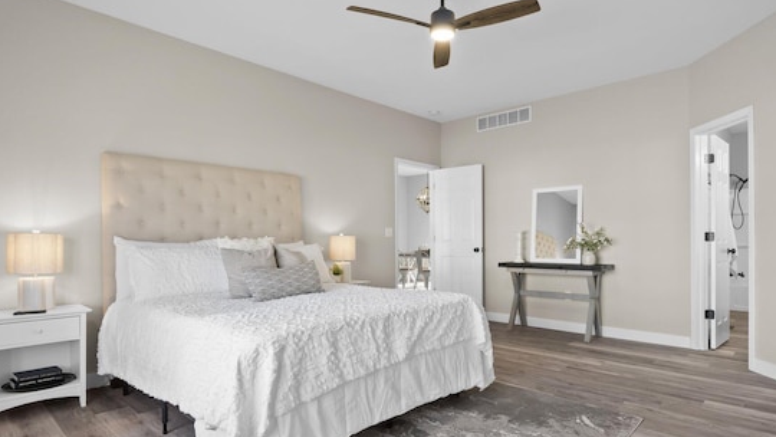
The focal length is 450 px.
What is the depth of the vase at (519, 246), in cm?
544.9
